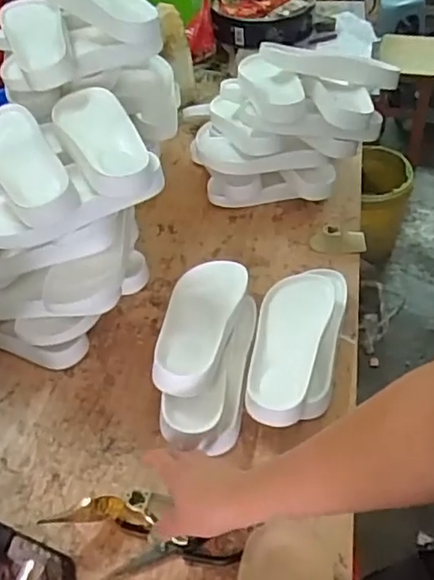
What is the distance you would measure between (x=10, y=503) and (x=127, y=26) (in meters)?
0.652

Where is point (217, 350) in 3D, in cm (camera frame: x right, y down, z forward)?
(0.0, 7.2, 72.5)

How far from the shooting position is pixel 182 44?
123.9 cm

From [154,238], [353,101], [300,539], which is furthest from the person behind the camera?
[154,238]

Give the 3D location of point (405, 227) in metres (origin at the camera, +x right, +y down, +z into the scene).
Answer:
(0.660, -0.218, 2.077)

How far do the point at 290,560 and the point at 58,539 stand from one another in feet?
0.826

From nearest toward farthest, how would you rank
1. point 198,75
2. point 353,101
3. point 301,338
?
point 301,338 → point 353,101 → point 198,75

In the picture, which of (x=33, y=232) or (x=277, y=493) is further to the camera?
(x=33, y=232)

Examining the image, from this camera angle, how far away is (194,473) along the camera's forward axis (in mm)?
578

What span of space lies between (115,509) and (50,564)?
0.087m

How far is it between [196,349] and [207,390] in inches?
2.10

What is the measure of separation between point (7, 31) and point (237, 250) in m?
0.516

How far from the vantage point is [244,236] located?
101.2 centimetres

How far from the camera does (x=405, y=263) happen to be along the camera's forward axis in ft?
6.398

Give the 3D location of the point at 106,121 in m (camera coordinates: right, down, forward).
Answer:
(-0.149, -0.225, 0.785)

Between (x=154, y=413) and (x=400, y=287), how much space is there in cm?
127.4

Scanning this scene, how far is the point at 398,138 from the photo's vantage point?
7.858 feet

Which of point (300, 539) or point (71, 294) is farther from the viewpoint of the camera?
point (71, 294)

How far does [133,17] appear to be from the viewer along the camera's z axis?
848 millimetres

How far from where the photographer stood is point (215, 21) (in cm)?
140.0

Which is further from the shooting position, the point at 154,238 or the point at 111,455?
the point at 154,238

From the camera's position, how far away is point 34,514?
690 millimetres

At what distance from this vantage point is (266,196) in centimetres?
105.0
